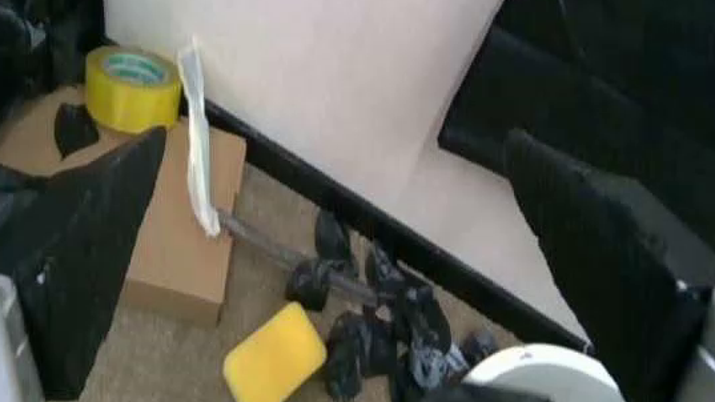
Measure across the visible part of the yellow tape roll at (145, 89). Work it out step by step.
True size ≈ 11.4 cm
Edge pixels: (85, 89), (180, 89)
Apparent size = 180 - 85 = 95 px
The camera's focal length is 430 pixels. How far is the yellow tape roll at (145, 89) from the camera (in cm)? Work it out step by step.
Depth = focal length · true size / apparent size = 430 · 11.4 / 95 = 51.6 cm
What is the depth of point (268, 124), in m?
0.62
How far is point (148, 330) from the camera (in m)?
0.51
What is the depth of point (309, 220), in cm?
64.9
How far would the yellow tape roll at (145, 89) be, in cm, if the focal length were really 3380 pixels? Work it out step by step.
Depth = focal length · true size / apparent size = 3380 · 11.4 / 95 = 405.6 cm
